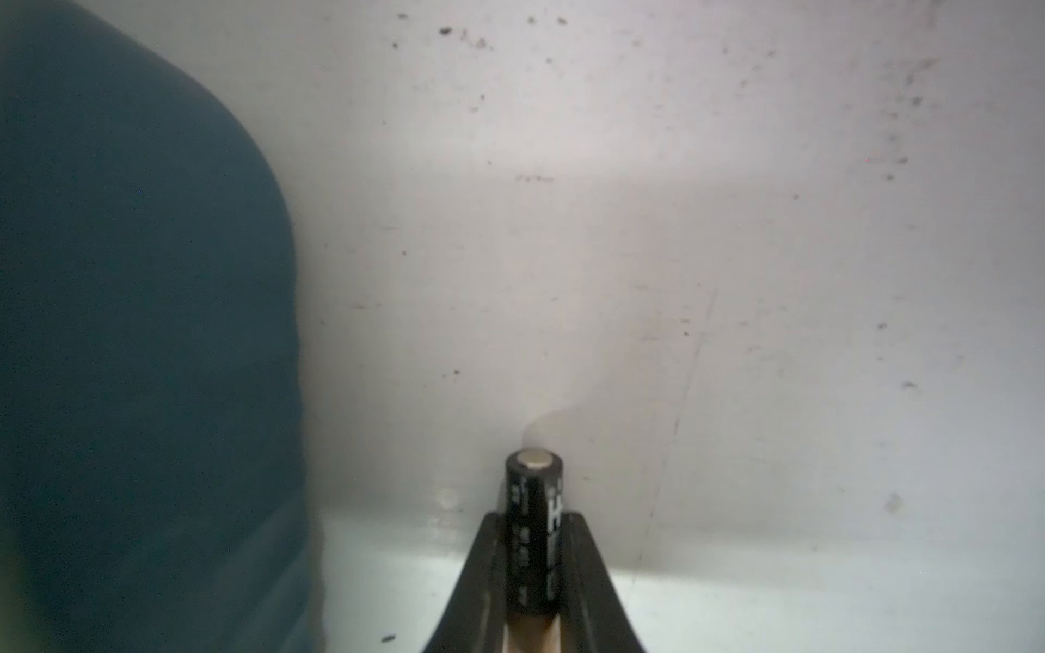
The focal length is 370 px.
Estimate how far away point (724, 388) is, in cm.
9.0
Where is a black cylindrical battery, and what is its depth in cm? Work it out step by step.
Location: (535, 466)
Edge pixels: (505, 531), (559, 532)
Size in the image = √((559 − 505)² + (532 − 531)²) = 54 px
Physical size ≈ 1.2 cm
Depth = focal length × physical size ÷ size in the image = 370 × 1.2 ÷ 54 = 8.2 cm
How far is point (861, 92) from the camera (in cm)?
7.9
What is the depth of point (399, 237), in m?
0.088
